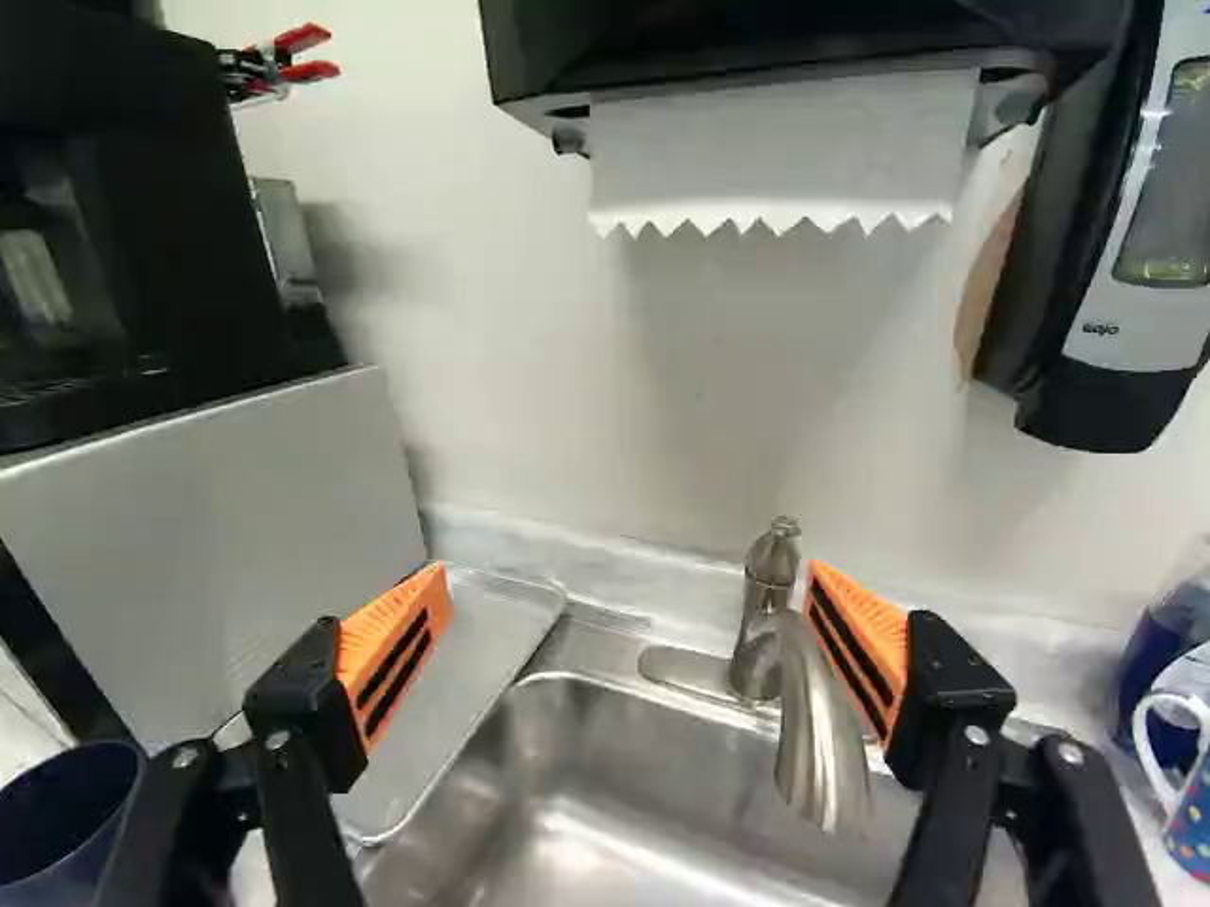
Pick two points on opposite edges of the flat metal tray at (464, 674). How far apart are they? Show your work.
Actual size ≈ 30.5 cm
Endpoints: (384, 842), (512, 577)
Size in the image = √((512 − 384)² + (842 − 577)²) = 294 px
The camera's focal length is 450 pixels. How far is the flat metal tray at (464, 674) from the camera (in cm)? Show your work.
Depth = focal length × actual size ÷ size in the image = 450 × 30.5 ÷ 294 = 46.7 cm
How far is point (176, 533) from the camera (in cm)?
34.5
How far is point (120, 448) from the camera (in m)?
0.308
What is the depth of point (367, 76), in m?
0.450
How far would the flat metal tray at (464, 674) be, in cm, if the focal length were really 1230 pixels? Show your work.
Depth = focal length × actual size ÷ size in the image = 1230 × 30.5 ÷ 294 = 127.6 cm
